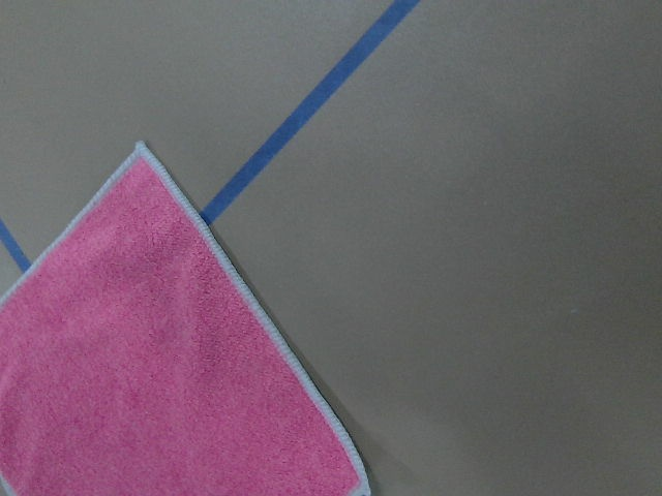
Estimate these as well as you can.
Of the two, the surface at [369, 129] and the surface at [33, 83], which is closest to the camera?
the surface at [369, 129]

